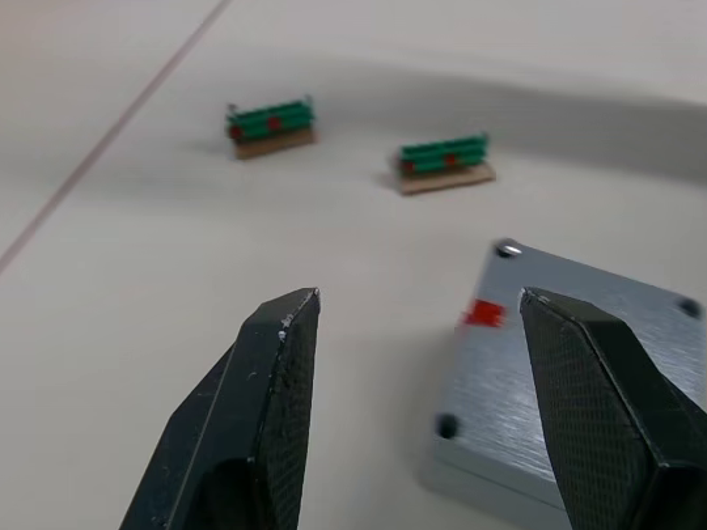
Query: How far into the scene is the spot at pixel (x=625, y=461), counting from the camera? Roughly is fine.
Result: 6 cm
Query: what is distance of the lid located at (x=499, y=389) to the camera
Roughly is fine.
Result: 15 cm
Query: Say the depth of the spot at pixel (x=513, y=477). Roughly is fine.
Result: 14 cm
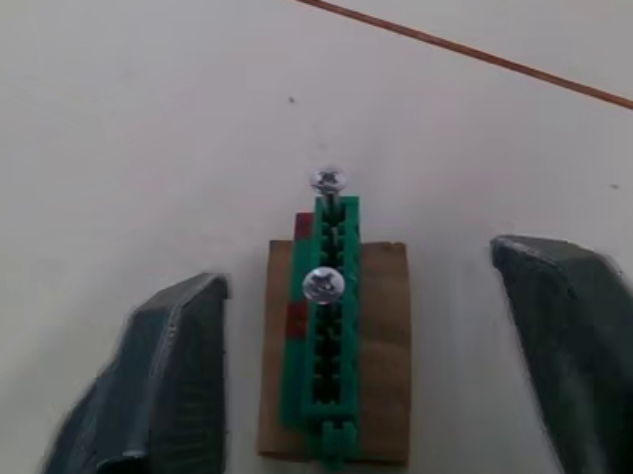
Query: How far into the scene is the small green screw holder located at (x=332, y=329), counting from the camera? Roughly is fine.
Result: 10 cm
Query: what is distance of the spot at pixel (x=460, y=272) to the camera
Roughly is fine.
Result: 12 cm
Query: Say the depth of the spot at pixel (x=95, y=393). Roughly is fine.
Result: 7 cm
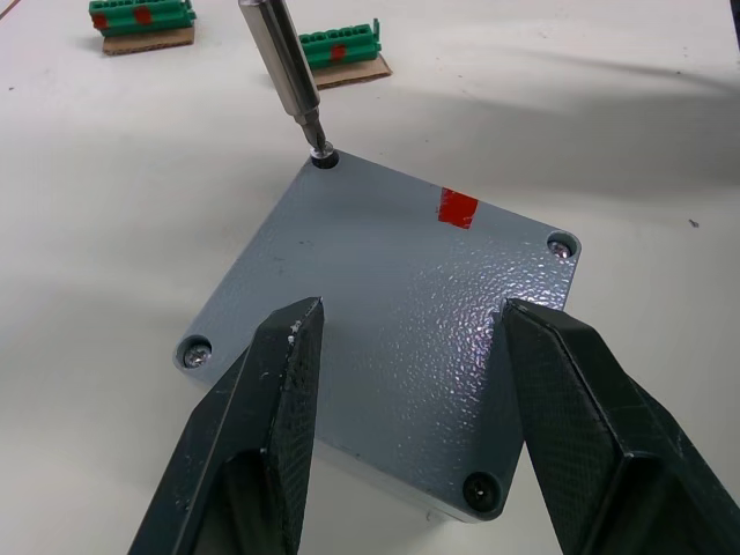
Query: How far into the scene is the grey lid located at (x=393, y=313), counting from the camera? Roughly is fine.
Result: 10 cm
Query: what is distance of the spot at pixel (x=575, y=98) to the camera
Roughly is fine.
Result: 22 cm
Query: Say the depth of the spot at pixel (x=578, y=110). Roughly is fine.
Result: 21 cm
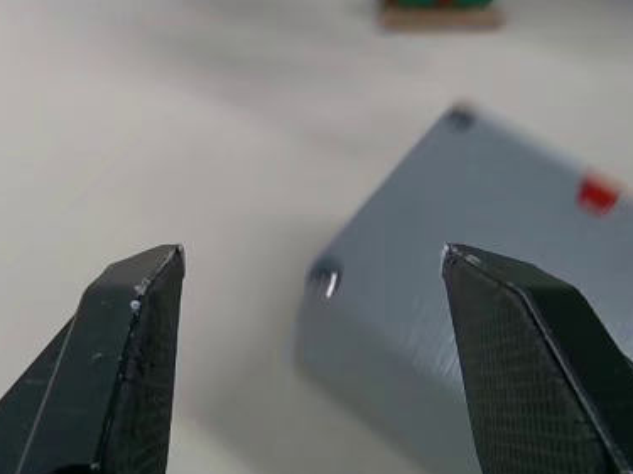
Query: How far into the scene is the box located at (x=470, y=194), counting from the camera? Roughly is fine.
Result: 17 cm
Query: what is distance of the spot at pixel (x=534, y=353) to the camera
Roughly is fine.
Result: 7 cm
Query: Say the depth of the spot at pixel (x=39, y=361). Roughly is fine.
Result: 6 cm
